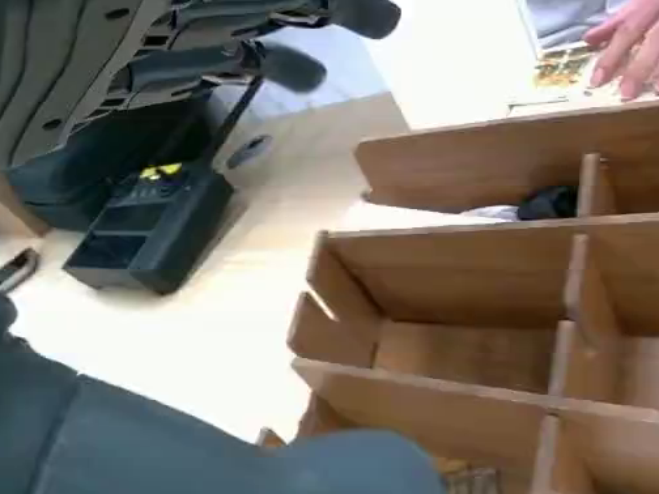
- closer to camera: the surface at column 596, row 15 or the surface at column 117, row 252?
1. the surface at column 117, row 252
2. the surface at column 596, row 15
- 1.
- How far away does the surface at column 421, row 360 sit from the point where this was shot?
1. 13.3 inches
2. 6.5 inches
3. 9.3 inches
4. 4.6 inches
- 3.
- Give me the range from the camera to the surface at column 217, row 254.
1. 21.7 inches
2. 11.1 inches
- 1.
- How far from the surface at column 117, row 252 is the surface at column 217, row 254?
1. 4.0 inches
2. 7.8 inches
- 1.
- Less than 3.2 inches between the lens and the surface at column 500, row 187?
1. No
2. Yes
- 1.
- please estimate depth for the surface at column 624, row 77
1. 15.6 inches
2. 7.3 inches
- 1.
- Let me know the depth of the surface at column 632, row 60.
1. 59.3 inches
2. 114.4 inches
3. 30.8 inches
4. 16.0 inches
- 4.
